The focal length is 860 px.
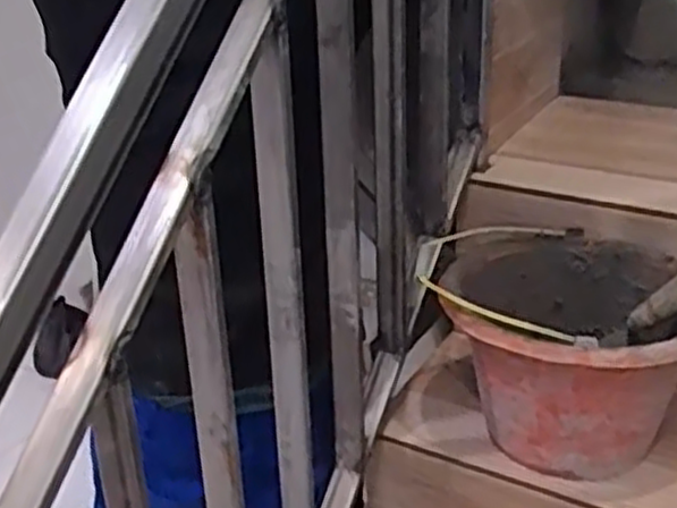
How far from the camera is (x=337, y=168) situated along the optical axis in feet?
2.792

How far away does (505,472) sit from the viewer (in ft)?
3.215

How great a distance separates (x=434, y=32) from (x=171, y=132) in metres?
0.499

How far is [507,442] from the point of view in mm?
991

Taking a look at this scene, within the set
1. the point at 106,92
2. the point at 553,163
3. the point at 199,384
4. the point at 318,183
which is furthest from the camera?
the point at 553,163

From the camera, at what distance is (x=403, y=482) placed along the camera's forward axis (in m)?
1.035

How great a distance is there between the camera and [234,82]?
0.644 m

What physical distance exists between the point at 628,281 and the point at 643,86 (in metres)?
0.698

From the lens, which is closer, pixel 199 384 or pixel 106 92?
pixel 106 92

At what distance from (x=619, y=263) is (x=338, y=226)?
39.0cm

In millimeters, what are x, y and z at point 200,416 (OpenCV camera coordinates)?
(-118, 139, 734)

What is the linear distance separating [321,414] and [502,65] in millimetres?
545

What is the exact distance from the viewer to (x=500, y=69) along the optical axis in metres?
1.176

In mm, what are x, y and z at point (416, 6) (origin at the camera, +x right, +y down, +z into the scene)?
(89, -284, 984)

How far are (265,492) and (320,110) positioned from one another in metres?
0.438

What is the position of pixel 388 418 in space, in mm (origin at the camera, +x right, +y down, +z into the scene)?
(60, 199, 1042)

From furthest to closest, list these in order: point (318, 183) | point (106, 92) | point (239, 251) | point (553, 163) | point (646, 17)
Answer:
point (646, 17), point (553, 163), point (239, 251), point (318, 183), point (106, 92)

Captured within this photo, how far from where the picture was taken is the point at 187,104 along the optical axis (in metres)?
0.643

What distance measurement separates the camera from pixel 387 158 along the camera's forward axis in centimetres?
95.4

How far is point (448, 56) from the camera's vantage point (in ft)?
3.509

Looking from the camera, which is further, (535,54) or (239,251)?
(535,54)

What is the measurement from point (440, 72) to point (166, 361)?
18.85 inches

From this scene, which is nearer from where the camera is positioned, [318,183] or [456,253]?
[318,183]
